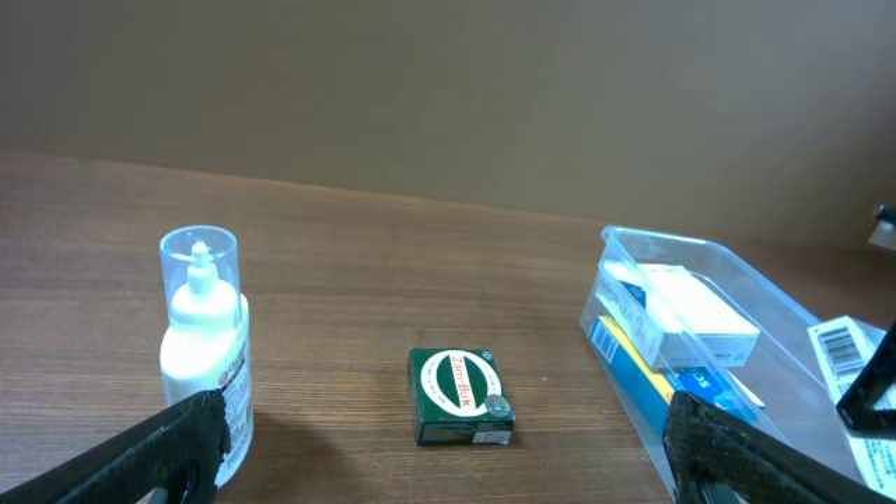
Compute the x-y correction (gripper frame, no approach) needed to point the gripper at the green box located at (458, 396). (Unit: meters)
right by 0.005, then down by 0.142
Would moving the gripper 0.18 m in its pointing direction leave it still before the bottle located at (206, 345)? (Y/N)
N
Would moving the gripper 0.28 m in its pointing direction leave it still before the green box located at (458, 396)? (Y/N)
N
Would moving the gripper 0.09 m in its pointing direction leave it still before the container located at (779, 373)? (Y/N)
Y
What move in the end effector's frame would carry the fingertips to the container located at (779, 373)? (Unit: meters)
right by 0.259, then down by 0.168, then forward by 0.206
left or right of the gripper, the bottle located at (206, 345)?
left
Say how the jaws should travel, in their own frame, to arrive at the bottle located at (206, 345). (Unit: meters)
left by 0.105, then down by 0.050, then forward by 0.087
